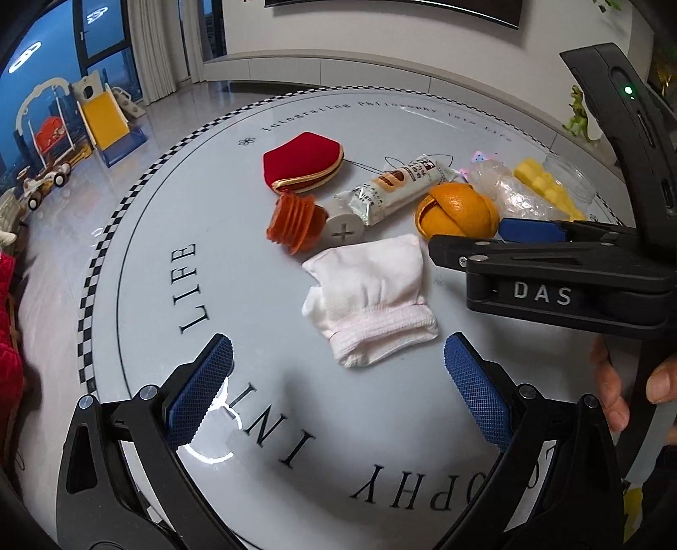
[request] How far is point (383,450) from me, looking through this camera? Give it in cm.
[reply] Approx. 11.5 centimeters.
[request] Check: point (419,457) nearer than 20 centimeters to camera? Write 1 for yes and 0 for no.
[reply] 1
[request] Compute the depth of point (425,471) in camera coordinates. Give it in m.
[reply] Approx. 0.106 meters.
